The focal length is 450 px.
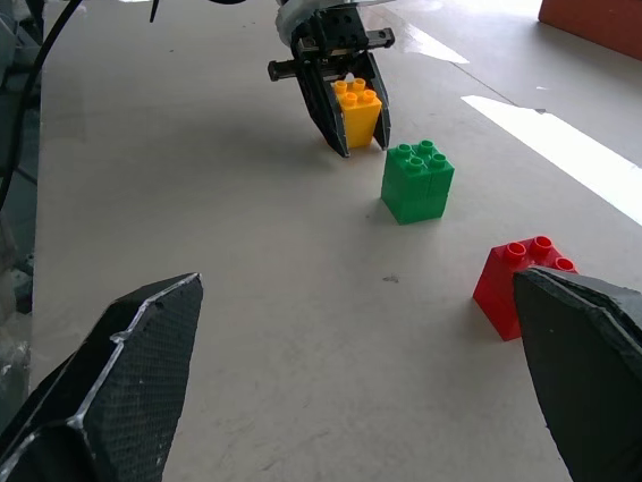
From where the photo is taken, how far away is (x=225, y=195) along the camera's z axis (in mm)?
292

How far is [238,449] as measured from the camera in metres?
0.18

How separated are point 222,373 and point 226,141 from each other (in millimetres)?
196

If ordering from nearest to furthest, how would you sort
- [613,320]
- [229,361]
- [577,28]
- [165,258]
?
[613,320]
[229,361]
[165,258]
[577,28]

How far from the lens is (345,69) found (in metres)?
0.33

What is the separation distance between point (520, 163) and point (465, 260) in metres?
0.12

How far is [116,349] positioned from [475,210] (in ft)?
0.85

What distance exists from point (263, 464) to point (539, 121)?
34.0 cm

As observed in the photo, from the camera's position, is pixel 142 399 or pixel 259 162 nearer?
pixel 142 399

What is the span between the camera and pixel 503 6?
0.60 meters

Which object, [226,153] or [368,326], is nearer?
[368,326]

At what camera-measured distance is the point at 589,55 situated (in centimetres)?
48.4

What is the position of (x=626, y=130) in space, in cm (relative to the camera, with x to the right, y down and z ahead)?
(25.2, -9.1, 36.3)

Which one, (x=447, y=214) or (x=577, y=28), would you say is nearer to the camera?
(x=447, y=214)

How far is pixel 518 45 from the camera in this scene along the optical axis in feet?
1.62

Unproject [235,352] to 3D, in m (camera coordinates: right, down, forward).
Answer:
(-0.040, 0.052, 0.208)

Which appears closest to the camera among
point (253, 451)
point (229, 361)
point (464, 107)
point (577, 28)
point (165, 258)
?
point (253, 451)

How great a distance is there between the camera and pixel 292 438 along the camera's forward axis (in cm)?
18.0

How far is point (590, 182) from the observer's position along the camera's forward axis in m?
0.31

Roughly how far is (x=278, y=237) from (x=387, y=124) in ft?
0.43

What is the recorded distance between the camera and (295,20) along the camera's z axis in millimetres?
313

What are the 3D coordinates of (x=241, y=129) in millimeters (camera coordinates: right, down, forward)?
(-63, -87, 350)

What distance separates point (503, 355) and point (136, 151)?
279 millimetres
